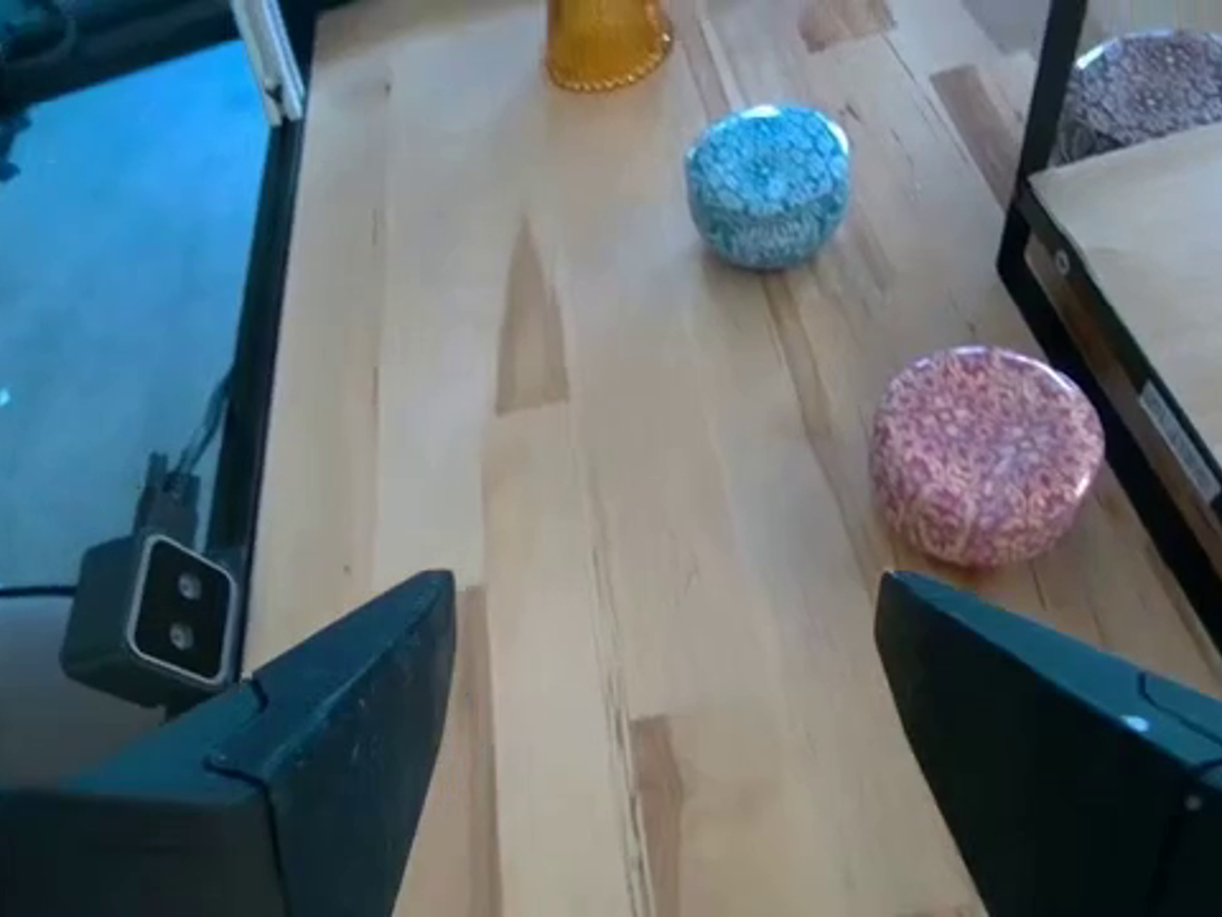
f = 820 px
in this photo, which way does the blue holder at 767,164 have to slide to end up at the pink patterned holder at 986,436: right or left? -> right
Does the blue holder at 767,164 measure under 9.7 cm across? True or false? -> true
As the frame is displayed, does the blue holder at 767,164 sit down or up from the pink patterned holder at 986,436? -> up
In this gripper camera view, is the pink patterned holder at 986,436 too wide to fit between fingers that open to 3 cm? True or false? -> true
